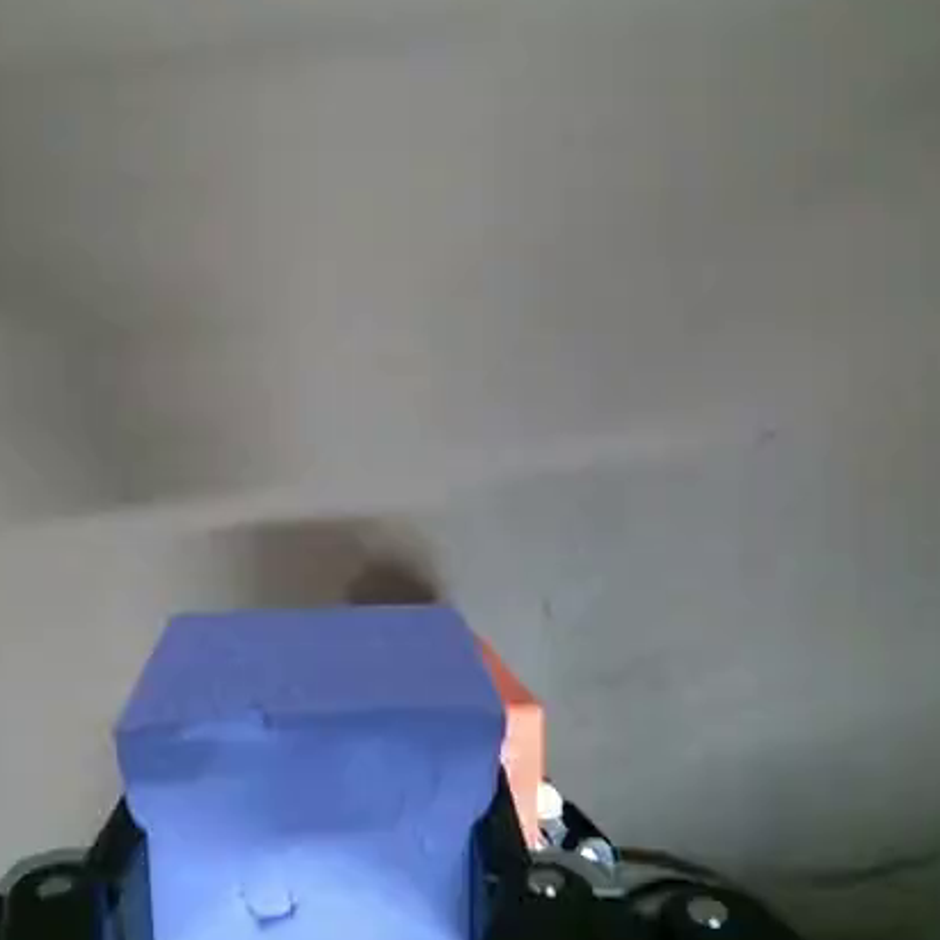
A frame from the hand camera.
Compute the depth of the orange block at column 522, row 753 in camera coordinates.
~205 mm
